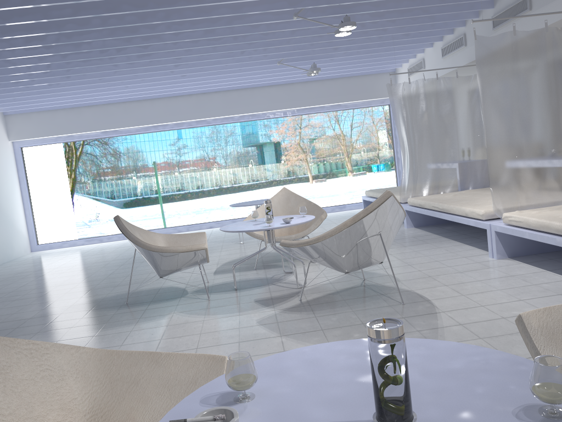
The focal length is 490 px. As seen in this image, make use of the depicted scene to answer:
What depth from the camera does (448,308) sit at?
9.90 ft

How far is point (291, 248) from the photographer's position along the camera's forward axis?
3.40 m

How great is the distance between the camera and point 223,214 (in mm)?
10705

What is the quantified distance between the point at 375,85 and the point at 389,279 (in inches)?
233

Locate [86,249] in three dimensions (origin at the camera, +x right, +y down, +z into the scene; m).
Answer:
(-3.27, 0.65, 8.20)

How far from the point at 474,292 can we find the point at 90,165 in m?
9.03

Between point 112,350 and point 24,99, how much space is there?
23.6 ft

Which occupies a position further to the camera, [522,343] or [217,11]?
[217,11]

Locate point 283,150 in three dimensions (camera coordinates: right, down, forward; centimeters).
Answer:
(5, -132, 1069)

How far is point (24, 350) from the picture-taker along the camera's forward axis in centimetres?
139

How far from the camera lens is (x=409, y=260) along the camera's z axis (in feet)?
14.7

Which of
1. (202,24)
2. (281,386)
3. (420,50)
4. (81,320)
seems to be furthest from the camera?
(420,50)

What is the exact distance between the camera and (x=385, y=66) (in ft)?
28.1

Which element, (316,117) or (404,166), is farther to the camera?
(316,117)

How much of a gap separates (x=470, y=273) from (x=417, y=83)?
3225 mm

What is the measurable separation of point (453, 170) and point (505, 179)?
224cm

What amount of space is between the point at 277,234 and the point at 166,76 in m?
3.17

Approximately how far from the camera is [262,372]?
113 cm

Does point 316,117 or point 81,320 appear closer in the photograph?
point 81,320

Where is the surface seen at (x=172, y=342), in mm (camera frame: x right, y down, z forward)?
(-678, 815, 3029)

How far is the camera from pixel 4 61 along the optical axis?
5415 millimetres

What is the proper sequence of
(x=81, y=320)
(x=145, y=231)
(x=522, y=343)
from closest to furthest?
1. (x=522, y=343)
2. (x=81, y=320)
3. (x=145, y=231)

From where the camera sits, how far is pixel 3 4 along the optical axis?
3.74 m
